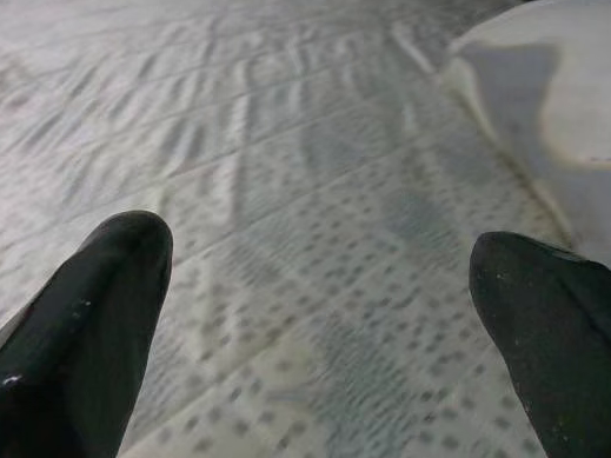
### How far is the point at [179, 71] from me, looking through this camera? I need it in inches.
24.5

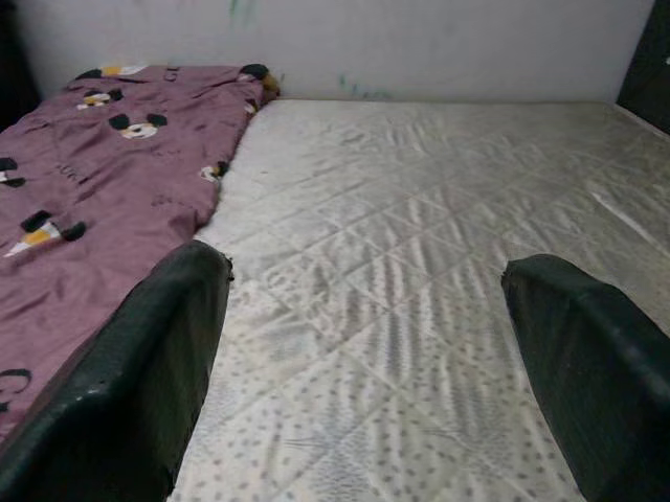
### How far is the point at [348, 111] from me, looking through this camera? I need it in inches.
47.4

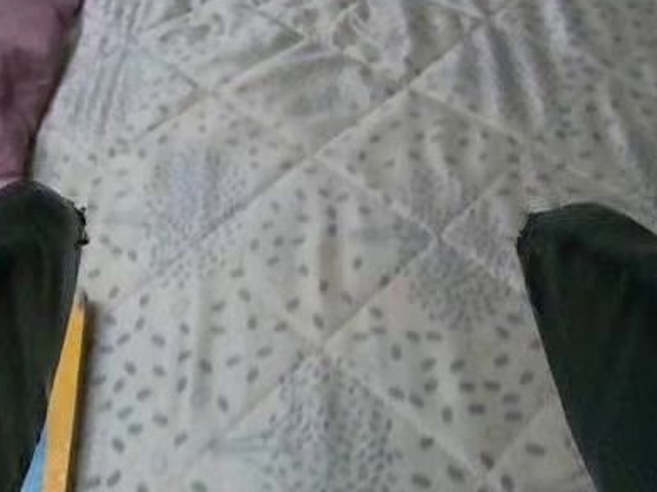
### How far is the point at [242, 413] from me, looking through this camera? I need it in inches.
13.4

